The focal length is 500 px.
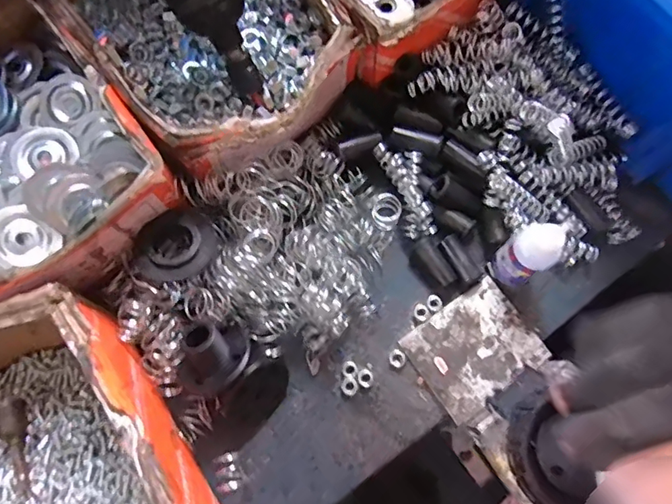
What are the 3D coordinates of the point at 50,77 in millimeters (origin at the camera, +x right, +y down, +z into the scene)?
(-172, -105, 304)

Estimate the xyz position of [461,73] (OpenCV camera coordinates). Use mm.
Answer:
(80, -114, 322)

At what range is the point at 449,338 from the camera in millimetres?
317

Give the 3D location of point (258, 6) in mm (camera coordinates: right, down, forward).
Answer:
(-53, -167, 342)

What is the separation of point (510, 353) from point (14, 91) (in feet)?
1.12

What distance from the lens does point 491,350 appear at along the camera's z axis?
315 millimetres

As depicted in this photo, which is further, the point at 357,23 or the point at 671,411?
the point at 357,23

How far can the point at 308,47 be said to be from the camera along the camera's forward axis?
1.068 ft

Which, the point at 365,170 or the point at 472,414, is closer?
the point at 472,414

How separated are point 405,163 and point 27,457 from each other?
0.919 feet

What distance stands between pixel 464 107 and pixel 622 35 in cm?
9.5

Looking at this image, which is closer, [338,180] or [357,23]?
[357,23]

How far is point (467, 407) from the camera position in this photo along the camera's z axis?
0.30 meters

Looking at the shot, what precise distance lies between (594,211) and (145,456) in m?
0.30

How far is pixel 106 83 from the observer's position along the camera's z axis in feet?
0.92

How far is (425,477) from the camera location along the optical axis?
1.459 ft

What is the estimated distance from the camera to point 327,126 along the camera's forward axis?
335 millimetres

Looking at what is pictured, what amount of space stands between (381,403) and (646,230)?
0.21m

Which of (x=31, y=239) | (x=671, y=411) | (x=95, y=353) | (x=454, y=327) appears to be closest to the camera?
(x=671, y=411)

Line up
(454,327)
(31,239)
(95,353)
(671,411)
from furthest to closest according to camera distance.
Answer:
(454,327)
(31,239)
(95,353)
(671,411)

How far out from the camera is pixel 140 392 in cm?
26.6

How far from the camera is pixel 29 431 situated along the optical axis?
28.2 centimetres

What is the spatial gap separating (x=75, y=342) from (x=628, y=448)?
0.767 ft
